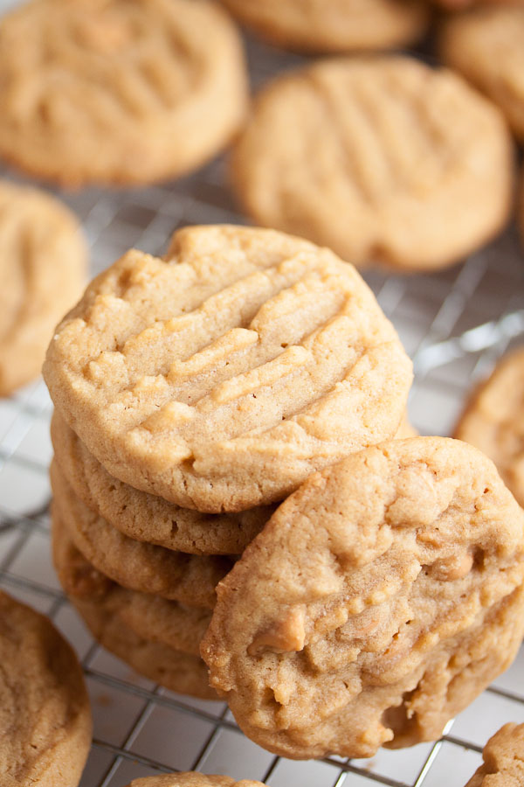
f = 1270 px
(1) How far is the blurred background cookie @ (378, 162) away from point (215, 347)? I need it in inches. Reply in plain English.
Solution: The real-world distance between the blurred background cookie @ (378, 162) and point (215, 347) is approximately 5.4 inches.
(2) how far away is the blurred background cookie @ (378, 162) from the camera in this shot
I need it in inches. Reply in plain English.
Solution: From where the picture was taken, the blurred background cookie @ (378, 162) is about 13.4 inches away.
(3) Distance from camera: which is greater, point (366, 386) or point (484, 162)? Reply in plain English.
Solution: As for point (366, 386) and point (484, 162), the farther away is point (484, 162).
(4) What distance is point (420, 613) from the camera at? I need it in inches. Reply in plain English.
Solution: Point (420, 613) is at a depth of 8.8 inches.
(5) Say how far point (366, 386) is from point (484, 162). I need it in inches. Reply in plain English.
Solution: Straight-line distance, point (366, 386) to point (484, 162): 5.7 inches.
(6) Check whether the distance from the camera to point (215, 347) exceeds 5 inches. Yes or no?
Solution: Yes.
